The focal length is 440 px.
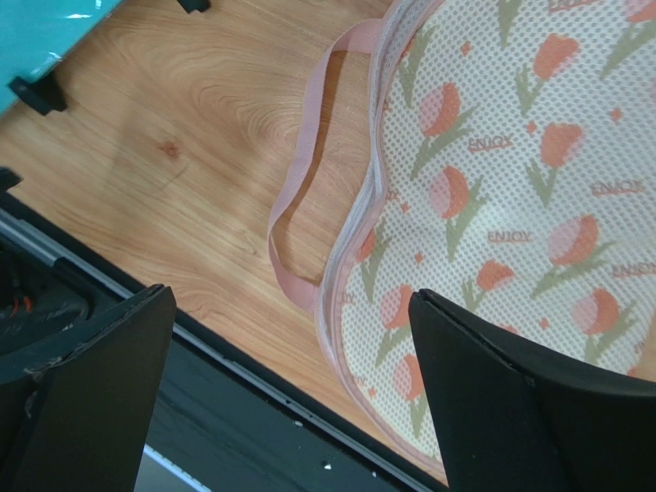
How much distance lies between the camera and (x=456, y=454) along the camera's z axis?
109 millimetres

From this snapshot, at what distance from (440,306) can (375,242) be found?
151 millimetres

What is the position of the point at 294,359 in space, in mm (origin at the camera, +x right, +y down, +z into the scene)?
(-27, 90, 347)

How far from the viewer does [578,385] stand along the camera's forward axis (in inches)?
2.70

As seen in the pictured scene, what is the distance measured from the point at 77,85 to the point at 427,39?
0.865ft

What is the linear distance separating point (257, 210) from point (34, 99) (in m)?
0.185

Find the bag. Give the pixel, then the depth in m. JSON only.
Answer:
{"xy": [558, 184], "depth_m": 0.244}

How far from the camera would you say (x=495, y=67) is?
24.5 cm

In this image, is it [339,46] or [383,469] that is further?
[383,469]

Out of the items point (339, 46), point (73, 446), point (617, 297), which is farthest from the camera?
point (339, 46)

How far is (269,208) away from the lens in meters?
0.318

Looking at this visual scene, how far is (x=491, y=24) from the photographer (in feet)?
0.792

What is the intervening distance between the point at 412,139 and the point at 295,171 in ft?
0.284

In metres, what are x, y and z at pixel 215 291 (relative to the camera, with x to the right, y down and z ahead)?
(-0.090, 0.036, 0.347)

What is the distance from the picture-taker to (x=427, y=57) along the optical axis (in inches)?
9.84

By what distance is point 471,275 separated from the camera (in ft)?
0.886

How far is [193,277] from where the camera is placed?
348 millimetres

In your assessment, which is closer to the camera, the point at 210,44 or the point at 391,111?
the point at 391,111
